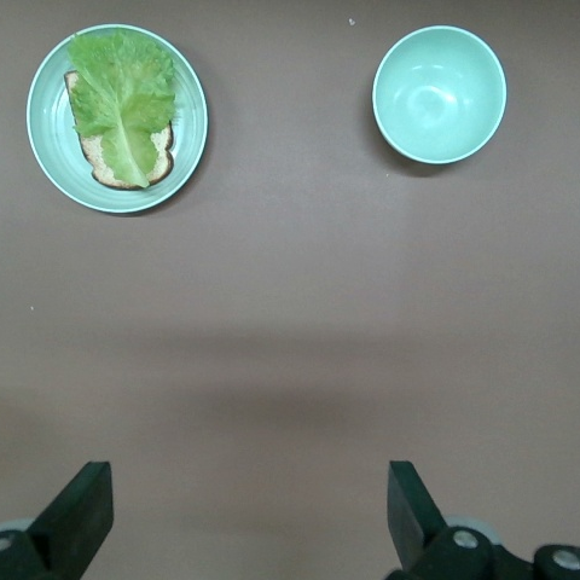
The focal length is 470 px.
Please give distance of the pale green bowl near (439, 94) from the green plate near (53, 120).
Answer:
427 millimeters
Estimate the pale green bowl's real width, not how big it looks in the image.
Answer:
135 millimeters
